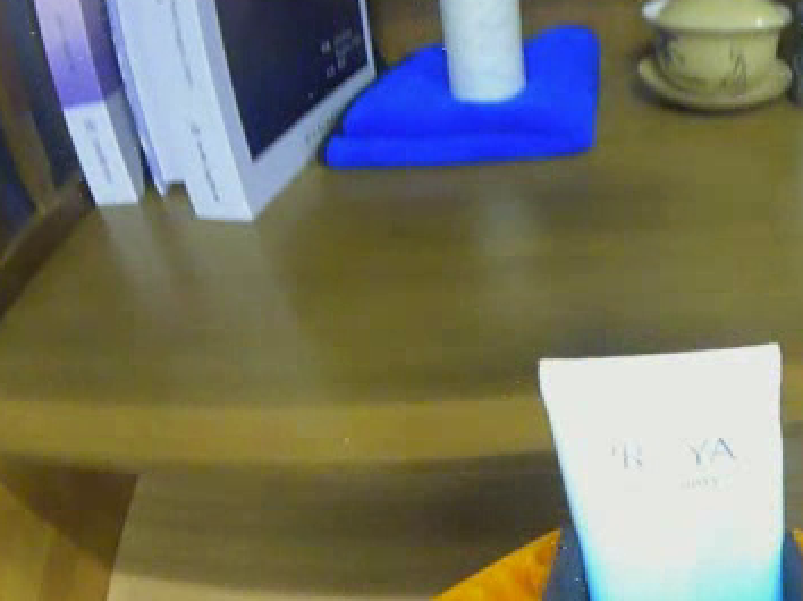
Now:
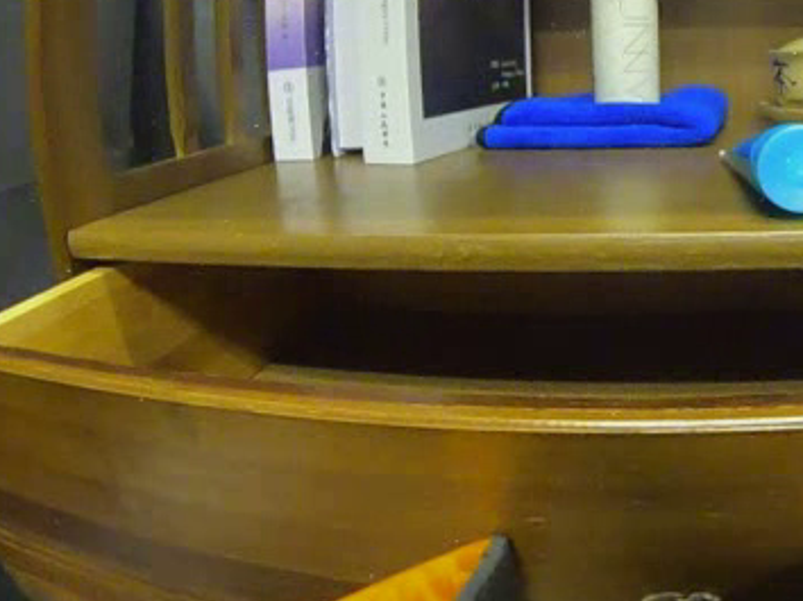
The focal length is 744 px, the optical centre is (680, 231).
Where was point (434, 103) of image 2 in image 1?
[260, 136]
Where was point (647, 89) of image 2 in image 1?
[509, 68]
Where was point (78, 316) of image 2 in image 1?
out of view
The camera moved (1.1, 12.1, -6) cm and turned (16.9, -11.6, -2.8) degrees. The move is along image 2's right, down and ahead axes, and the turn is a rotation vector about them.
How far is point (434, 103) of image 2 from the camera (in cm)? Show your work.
Same point in image 1: (260, 136)
Lens distortion: too large to triangulate
Depth ≈ 39.7 cm
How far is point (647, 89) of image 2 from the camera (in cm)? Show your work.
Same point in image 1: (509, 68)
Lens distortion: too large to triangulate
Depth ≈ 46.6 cm
